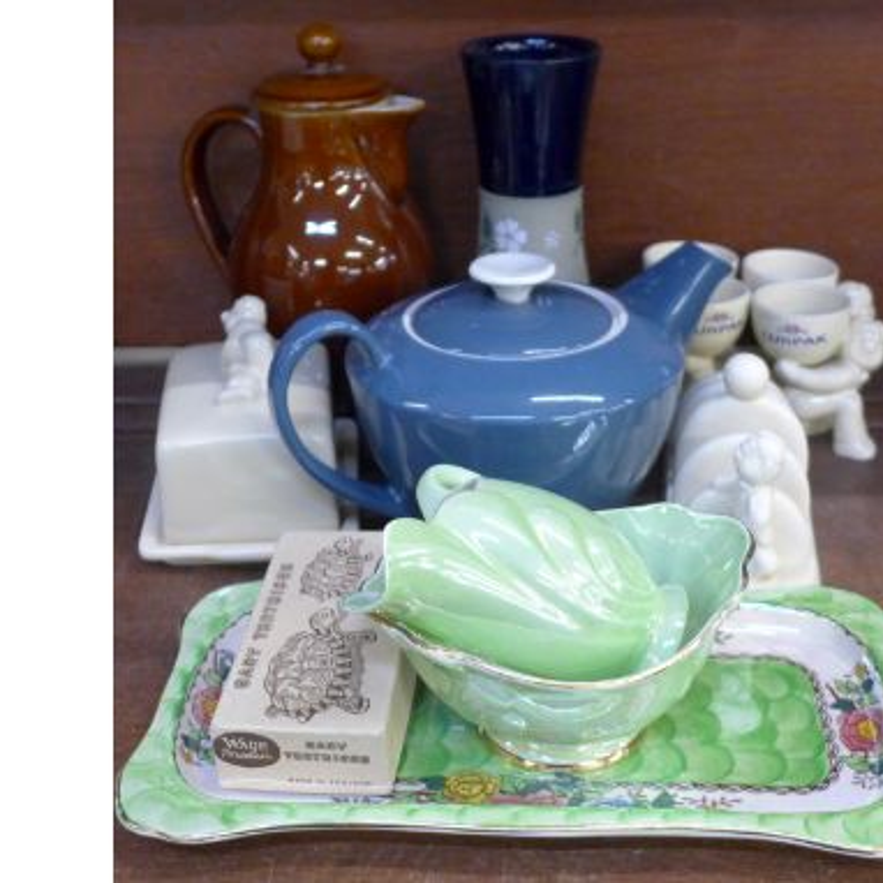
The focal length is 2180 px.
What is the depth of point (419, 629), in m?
0.91
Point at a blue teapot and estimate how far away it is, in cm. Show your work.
Pixel: (512, 377)
Edge pixels: (276, 419), (683, 350)
Span in the image = √((683 − 276)² + (419 − 350)²) = 413 px
Actual span ≈ 19.8 cm
Depth = focal length × actual span / span in the image = 2180 × 19.8 / 413 = 104.5 cm
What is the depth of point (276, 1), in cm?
118.8
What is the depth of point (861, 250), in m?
1.26
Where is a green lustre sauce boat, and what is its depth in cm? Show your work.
Pixel: (551, 611)
Edge pixels: (347, 597), (717, 625)
Span in the image = √((717 − 347)² + (625 − 597)²) = 371 px
Actual span ≈ 15.6 cm
Depth = focal length × actual span / span in the image = 2180 × 15.6 / 371 = 91.7 cm
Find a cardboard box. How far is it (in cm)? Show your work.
Pixel: (313, 678)
Edge pixels: (303, 791), (329, 532)
Span in the image = √((329 − 303)² + (791 − 532)²) = 260 px
Actual span ≈ 11.1 cm
Depth = focal length × actual span / span in the image = 2180 × 11.1 / 260 = 93.1 cm
